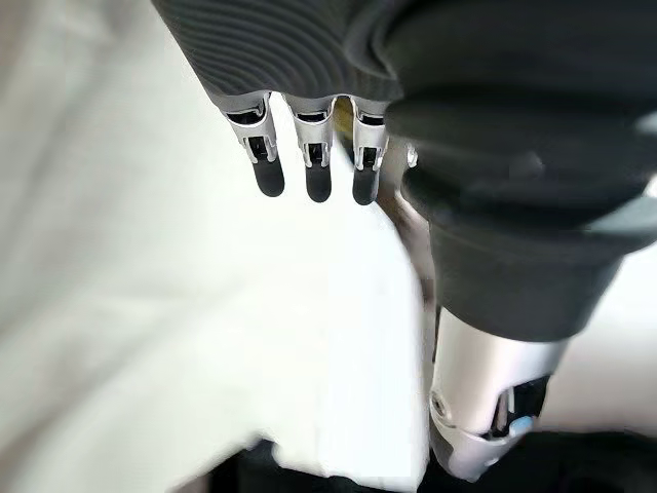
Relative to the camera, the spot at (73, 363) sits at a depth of 297 millimeters.
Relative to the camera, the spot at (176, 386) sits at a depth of 344 millimeters.
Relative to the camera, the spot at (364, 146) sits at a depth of 159 millimeters.
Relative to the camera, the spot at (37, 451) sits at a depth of 268 millimeters.
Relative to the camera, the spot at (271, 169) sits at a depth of 170 millimeters.
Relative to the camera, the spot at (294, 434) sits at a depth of 433 millimeters.
